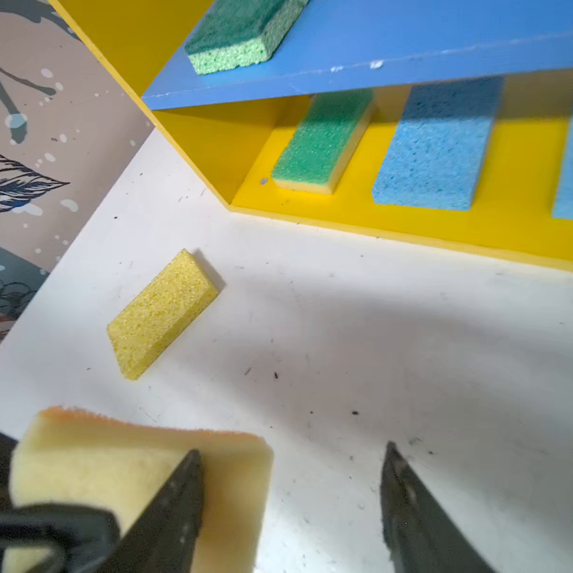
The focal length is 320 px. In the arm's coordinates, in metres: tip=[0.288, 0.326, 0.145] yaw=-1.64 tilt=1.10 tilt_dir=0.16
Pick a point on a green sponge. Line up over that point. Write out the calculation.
Green sponge: pixel (243, 28)
Where the gripper would land: (377, 488)
Gap right in the image ~ -0.016 m
Gap up in the image ~ 0.214 m
Image right, in the arm's axes = (cos(yaw), sin(yaw)) = (cos(-1.64), sin(-1.64)) = (-0.069, -0.998)
Image up, in the arm's axes = (-sin(yaw), cos(yaw)) = (0.998, -0.069)
Move = gap right * image right + gap up * image up = -0.016 * (-0.069, -0.998) + 0.214 * (0.998, -0.069) = (0.215, 0.001) m
Target = tip + move = (0.288, 0.326) + (0.215, 0.001) = (0.503, 0.327) m
Distance to move = sqrt(0.215**2 + 0.001**2) = 0.215 m
Lined up before the move (within 0.02 m)? 0.215 >= 0.02, so no
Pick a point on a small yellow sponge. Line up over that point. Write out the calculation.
Small yellow sponge: pixel (179, 293)
Where the gripper would land: (377, 488)
Gap right in the image ~ -0.178 m
Gap up in the image ~ 0.166 m
Image right, in the arm's axes = (cos(yaw), sin(yaw)) = (cos(-1.64), sin(-1.64)) = (-0.069, -0.998)
Image up, in the arm's axes = (-sin(yaw), cos(yaw)) = (0.998, -0.069)
Move = gap right * image right + gap up * image up = -0.178 * (-0.069, -0.998) + 0.166 * (0.998, -0.069) = (0.178, 0.166) m
Target = tip + move = (0.288, 0.326) + (0.178, 0.166) = (0.466, 0.492) m
Distance to move = sqrt(0.178**2 + 0.166**2) = 0.243 m
Lined up before the move (within 0.02 m)? 0.243 >= 0.02, so no
